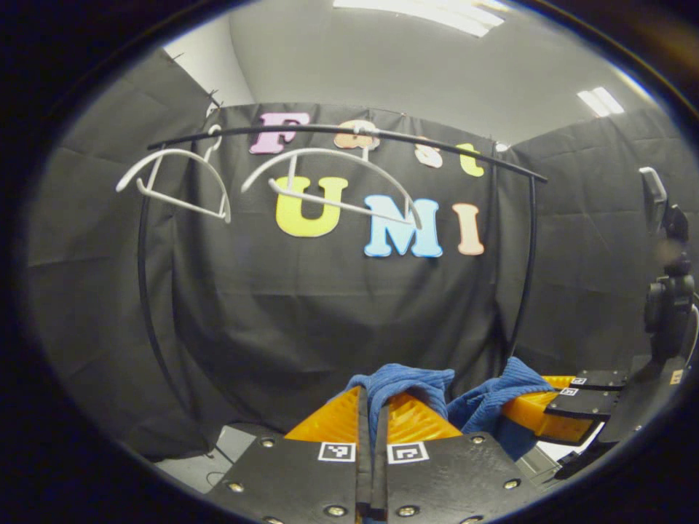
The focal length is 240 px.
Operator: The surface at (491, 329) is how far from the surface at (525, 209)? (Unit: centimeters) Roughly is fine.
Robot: A straight line from the surface at (525, 209) to the surface at (491, 329) would be 74 cm long.
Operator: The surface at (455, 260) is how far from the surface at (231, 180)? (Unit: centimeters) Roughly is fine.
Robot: A straight line from the surface at (231, 180) to the surface at (455, 260) would be 108 cm long.
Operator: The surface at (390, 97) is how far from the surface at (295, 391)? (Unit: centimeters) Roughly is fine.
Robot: A straight line from the surface at (295, 391) to the surface at (390, 97) would be 276 cm long.
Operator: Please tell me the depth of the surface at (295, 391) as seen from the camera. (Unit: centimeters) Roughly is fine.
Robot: From where the picture was taken, the surface at (295, 391) is about 84 cm away.
